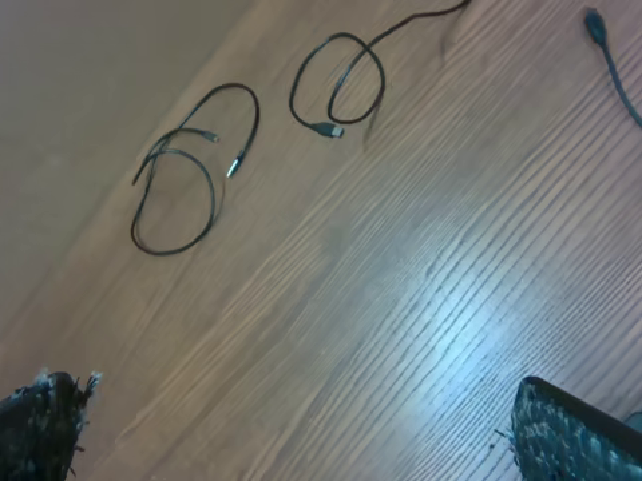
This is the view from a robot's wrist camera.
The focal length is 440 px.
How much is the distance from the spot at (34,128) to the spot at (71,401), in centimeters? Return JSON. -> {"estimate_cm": 70.5}
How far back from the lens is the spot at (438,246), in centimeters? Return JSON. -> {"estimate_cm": 45.2}
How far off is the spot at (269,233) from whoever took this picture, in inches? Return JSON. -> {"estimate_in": 22.2}
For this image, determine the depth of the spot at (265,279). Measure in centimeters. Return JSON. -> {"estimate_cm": 54.4}
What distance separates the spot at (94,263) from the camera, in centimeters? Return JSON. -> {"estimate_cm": 72.8}
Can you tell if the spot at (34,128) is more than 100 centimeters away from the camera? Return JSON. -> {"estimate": false}
